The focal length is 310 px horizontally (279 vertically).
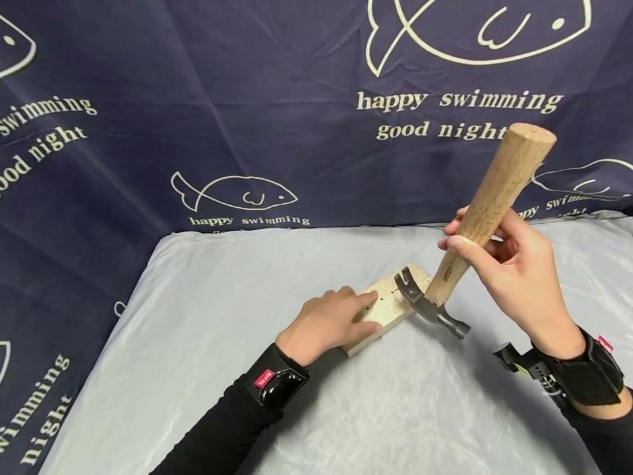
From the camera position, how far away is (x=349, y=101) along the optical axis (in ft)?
1.333

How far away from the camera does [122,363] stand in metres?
0.552

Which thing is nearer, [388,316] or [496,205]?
[496,205]

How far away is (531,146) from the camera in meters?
0.202

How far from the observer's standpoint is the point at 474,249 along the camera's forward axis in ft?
0.937

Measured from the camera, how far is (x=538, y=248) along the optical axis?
252 millimetres

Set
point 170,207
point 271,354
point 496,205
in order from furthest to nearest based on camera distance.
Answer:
point 170,207
point 271,354
point 496,205

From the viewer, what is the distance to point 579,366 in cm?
23.9

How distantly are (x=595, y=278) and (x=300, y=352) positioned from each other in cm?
55.6

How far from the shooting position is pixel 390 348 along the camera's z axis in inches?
19.49

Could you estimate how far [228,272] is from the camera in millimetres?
660

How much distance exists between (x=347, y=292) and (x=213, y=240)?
0.374m

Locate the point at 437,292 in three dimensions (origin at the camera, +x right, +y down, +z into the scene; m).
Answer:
(0.160, 0.081, 0.388)

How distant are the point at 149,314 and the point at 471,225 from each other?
58.5 centimetres

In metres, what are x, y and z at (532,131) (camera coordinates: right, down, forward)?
(0.158, -0.087, 0.205)

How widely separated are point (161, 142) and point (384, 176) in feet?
1.186

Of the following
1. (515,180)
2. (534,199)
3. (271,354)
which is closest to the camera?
(515,180)

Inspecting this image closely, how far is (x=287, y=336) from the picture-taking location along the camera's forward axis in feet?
1.247

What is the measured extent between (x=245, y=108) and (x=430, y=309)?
1.318 ft

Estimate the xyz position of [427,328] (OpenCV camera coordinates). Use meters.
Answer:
(0.191, 0.174, 0.508)

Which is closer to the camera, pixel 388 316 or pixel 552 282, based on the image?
pixel 552 282

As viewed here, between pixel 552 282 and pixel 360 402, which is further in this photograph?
pixel 360 402

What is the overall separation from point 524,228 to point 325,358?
371 mm
